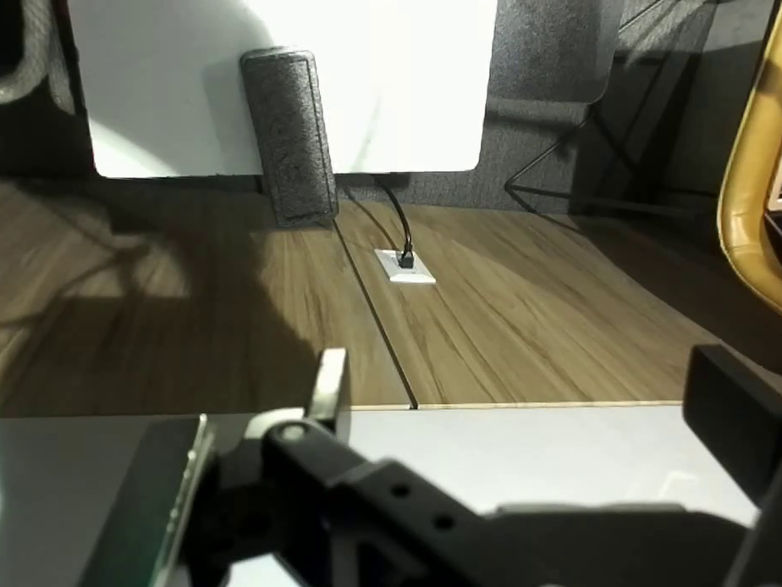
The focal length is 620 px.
Suppose a cable pulls the plugged-in white outlet and the dark grey eraser block @ (289, 135) toward the lens at the same speed. Does the dark grey eraser block @ (289, 135) arrive first?
Yes

If someone looked at this image through the back of the sheet, on which side of the dark grey eraser block @ (289, 135) would they see the plugged-in white outlet, left or right?
Left

A box must be placed so both the dark grey eraser block @ (289, 135) and the plugged-in white outlet are to its right in the image. Which one should it sit just beside, the dark grey eraser block @ (289, 135) or the plugged-in white outlet?
The dark grey eraser block

For which would a laser rangefinder at the camera measure a shorter light flight time: the plugged-in white outlet or the dark grey eraser block @ (289, 135)?
The dark grey eraser block

